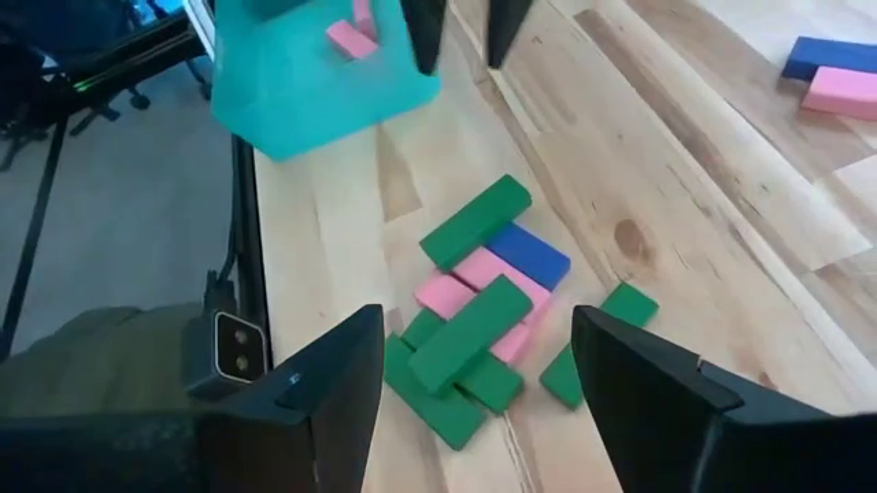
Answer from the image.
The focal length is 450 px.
If your eyes travel down the frame, which of the pink block at <842, 93> or the green block at <503, 200> is the final one they meet?
Answer:
the green block
To keep the pink block at <842, 93> in the shot while discarding one half, left or right, which half goes?
Answer:
left
If someone pokes the left side of the blue block at <528, 254> from the camera's perspective, does it slide farther or closer with respect to the pink block at <842, 93>?
Answer:
closer
If you crop this photo a little at a time from the bottom edge, which of the pink block at <842, 93> or the blue block at <528, 254> gets cut off first?
Answer:
the blue block
